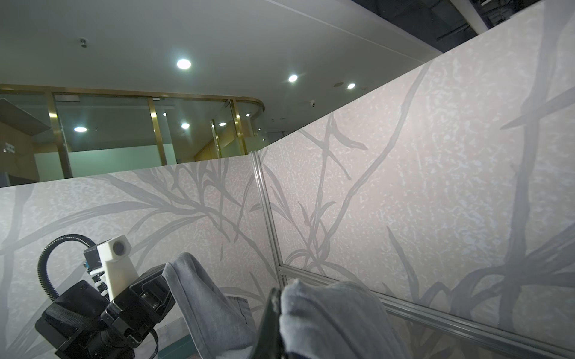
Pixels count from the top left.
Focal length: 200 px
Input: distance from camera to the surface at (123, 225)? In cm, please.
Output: 68 centimetres.
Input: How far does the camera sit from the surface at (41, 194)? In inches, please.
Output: 23 inches.
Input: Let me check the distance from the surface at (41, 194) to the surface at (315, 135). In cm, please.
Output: 83 centimetres.
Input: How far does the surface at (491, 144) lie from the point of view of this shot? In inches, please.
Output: 15 inches.
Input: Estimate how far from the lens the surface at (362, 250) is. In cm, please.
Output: 64 centimetres.
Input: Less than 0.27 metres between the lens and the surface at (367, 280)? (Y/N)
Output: N.
